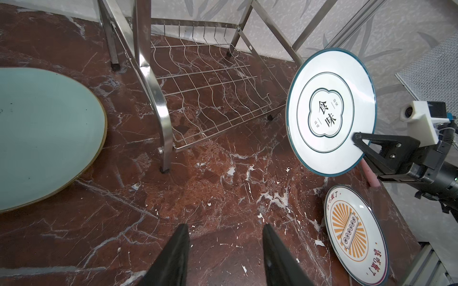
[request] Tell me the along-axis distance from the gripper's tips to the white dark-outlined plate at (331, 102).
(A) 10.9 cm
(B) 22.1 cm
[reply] B
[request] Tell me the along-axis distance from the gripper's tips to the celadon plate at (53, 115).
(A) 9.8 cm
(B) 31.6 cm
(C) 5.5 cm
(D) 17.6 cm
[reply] D
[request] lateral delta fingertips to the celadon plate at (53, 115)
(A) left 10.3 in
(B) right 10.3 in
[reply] A
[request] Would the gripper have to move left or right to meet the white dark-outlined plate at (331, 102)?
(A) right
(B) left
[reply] A
